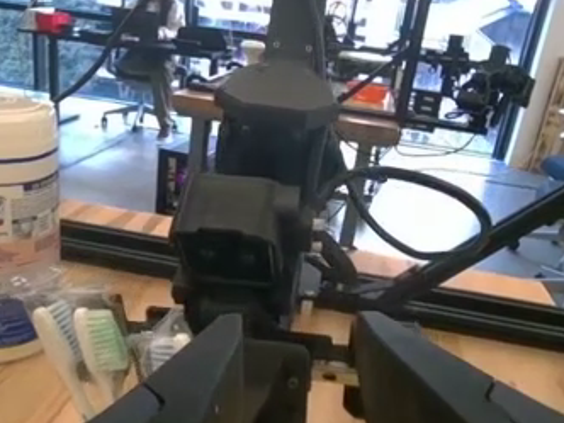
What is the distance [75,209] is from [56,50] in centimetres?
416.9

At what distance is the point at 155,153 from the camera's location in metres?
4.024

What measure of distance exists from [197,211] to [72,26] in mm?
4528

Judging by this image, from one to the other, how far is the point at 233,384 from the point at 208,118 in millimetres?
1880

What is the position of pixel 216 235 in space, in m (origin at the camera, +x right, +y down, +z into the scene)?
(-0.029, 0.011, 0.242)

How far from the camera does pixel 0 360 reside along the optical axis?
1.484 ft

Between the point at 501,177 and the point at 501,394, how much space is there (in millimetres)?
4584

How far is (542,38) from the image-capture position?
4358 mm

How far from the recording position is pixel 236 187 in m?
0.255

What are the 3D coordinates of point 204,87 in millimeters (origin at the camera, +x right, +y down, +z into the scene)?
(-282, -445, 1998)

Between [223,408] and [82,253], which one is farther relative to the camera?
[82,253]

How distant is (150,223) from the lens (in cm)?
78.7

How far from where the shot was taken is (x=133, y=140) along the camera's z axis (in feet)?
14.159

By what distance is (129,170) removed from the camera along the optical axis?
3.605m

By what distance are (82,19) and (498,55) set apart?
11.578ft

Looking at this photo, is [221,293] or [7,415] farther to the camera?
[7,415]

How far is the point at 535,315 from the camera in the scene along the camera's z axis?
640 millimetres

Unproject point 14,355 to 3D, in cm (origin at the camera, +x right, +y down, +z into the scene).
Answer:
(-23.1, 12.5, 45.7)

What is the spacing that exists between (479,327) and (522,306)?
0.076m

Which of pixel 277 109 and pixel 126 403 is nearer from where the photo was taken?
pixel 126 403

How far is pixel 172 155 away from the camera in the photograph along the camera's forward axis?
2.531 m

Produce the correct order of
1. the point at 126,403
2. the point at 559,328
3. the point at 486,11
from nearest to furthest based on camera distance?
1. the point at 126,403
2. the point at 559,328
3. the point at 486,11

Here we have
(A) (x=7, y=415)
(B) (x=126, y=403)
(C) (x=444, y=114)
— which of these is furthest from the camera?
(C) (x=444, y=114)
